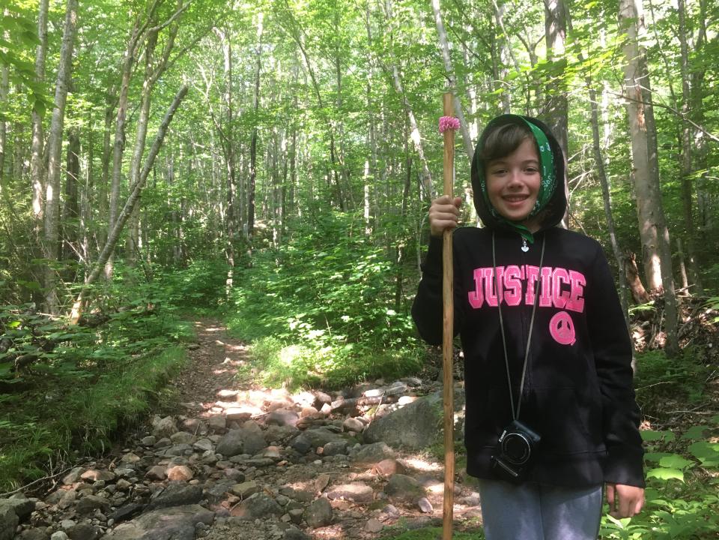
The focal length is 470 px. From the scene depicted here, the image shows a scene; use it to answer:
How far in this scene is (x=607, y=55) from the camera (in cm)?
458

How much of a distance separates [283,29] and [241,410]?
59.1ft

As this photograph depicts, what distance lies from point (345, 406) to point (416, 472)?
2.20m

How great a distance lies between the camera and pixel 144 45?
11.0 metres

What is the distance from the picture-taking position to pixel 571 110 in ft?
57.5

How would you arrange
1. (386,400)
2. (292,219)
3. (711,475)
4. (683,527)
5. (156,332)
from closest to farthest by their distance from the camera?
(683,527), (711,475), (386,400), (156,332), (292,219)

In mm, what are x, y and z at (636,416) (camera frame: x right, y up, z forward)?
(872, -460, 1475)

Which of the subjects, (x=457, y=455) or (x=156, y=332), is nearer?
(x=457, y=455)

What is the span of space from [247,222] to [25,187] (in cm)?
1097

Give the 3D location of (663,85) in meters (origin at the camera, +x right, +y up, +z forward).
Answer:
(6.65, 4.03, 10.27)

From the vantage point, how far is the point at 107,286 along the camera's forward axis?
7.54 metres

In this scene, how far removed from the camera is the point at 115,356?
19.5 ft

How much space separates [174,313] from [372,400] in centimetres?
679

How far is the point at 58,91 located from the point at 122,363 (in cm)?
489

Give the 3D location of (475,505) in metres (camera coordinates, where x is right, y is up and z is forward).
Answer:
(1.05, -2.12, 4.22)

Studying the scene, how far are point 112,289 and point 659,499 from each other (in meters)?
7.75

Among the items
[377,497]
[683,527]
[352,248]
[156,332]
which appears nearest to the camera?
[683,527]

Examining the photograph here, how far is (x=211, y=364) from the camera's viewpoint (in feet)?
29.8

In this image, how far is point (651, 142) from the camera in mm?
6309

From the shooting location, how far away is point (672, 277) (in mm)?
6289

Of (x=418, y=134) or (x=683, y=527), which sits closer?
(x=683, y=527)

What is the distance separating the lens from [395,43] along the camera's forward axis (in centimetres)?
1041

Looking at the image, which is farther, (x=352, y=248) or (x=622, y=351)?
(x=352, y=248)
